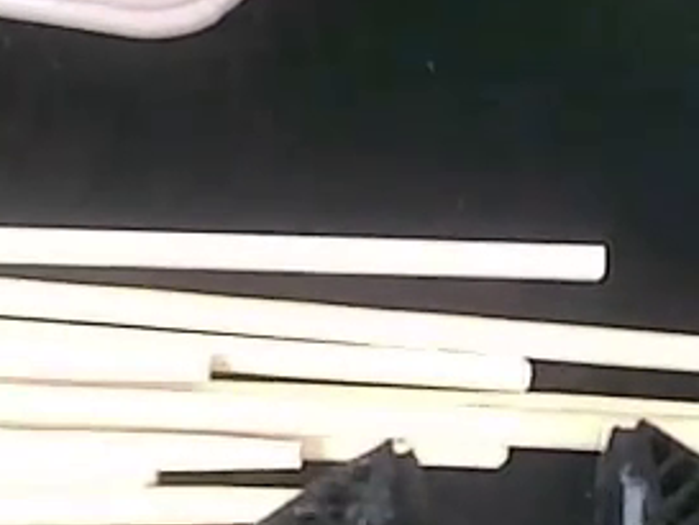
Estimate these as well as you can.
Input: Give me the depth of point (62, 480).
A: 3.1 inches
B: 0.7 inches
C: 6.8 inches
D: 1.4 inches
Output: C
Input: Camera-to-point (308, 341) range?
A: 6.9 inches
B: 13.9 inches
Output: A
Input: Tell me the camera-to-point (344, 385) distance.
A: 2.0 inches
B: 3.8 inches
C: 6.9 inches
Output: C
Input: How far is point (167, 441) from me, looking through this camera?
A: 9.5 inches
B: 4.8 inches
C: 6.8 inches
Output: C
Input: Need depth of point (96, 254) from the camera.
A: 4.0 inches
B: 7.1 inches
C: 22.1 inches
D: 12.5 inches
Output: B
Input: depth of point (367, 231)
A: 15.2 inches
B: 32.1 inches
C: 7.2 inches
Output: C
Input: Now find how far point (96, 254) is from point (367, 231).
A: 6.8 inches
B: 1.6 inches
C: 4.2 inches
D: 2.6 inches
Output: B
